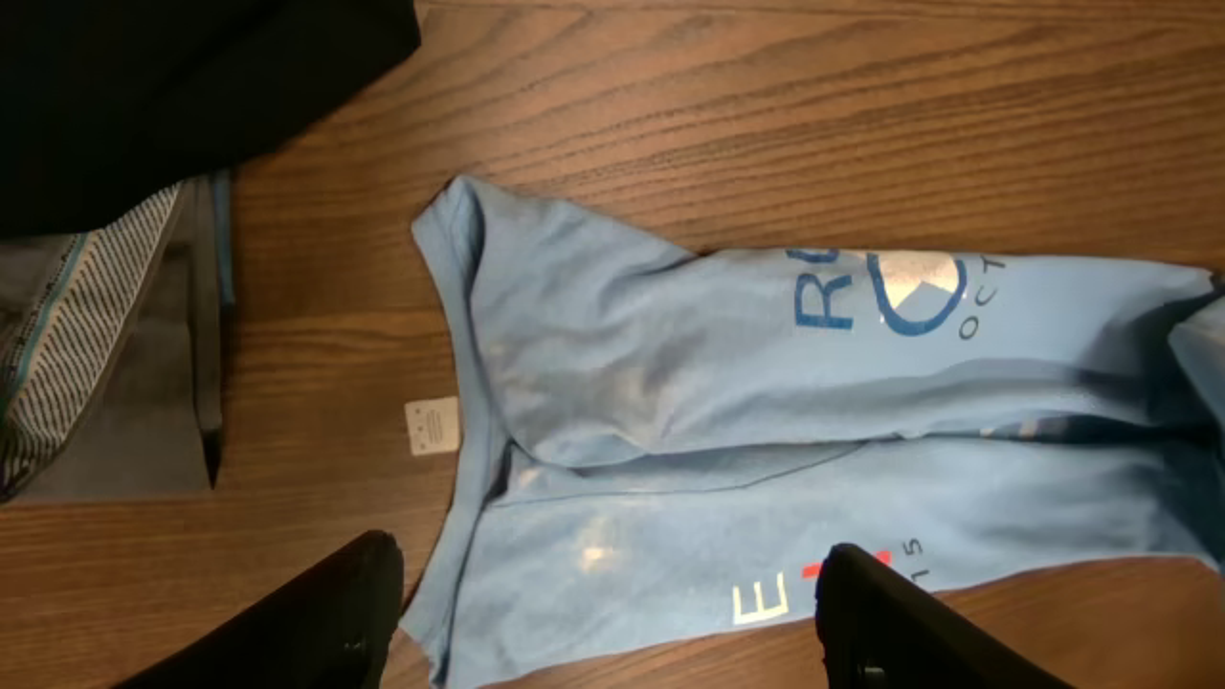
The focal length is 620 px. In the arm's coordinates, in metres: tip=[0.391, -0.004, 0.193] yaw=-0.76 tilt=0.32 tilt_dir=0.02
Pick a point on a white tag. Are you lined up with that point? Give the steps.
White tag: at (431, 422)
Going straight down, the gripper lands at: (514, 320)
Gap right in the image ≈ -0.039 m
Gap up in the image ≈ -0.048 m
Image right, in the arm's axes = (cos(yaw), sin(yaw)) = (cos(-0.76), sin(-0.76)) = (0.725, -0.689)
Image up, in the arm's axes = (-sin(yaw), cos(yaw)) = (0.689, 0.725)
Move = gap right × image right + gap up × image up = -0.039 × (0.725, -0.689) + (-0.048) × (0.689, 0.725) = (-0.061, -0.008) m
New position = tip + move = (0.391, -0.004) + (-0.061, -0.008) = (0.330, -0.012) m
Length of the move = √((-0.061)² + (-0.008)²) = 0.062 m
Lined up (within 0.02 m)? 0.062 ≥ 0.02, so no
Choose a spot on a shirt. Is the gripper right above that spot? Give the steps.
Shirt: at (768, 422)
Going straight down, the gripper lands at: (514, 320)
Gap right in the image ≈ 0.126 m
Gap up in the image ≈ -0.056 m
Image right, in the arm's axes = (cos(yaw), sin(yaw)) = (cos(-0.76), sin(-0.76)) = (0.725, -0.689)
Image up, in the arm's axes = (-sin(yaw), cos(yaw)) = (0.689, 0.725)
Move = gap right × image right + gap up × image up = 0.126 × (0.725, -0.689) + (-0.056) × (0.689, 0.725) = (0.053, -0.127) m
New position = tip + move = (0.391, -0.004) + (0.053, -0.127) = (0.444, -0.131) m
Length of the move = √(0.053² + (-0.127)²) = 0.138 m
Lined up (within 0.02 m)? 0.138 ≥ 0.02, so no
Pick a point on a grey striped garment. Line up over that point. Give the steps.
Grey striped garment: at (96, 345)
Going straight down, the gripper lands at: (514, 320)
Gap right in the image ≈ -0.143 m
Gap up in the image ≈ 0.005 m (as if seen from straight overhead; perspective puts the point's pixel below the landing spot)
Image right, in the arm's axes = (cos(yaw), sin(yaw)) = (cos(-0.76), sin(-0.76)) = (0.725, -0.689)
Image up, in the arm's axes = (-sin(yaw), cos(yaw)) = (0.689, 0.725)
Move = gap right × image right + gap up × image up = -0.143 × (0.725, -0.689) + 0.005 × (0.689, 0.725) = (-0.100, 0.102) m
New position = tip + move = (0.391, -0.004) + (-0.100, 0.102) = (0.291, 0.098) m
Length of the move = √((-0.100)² + 0.102²) = 0.143 m
Lined up already (within 0.02 m)? 0.143 ≥ 0.02, so no
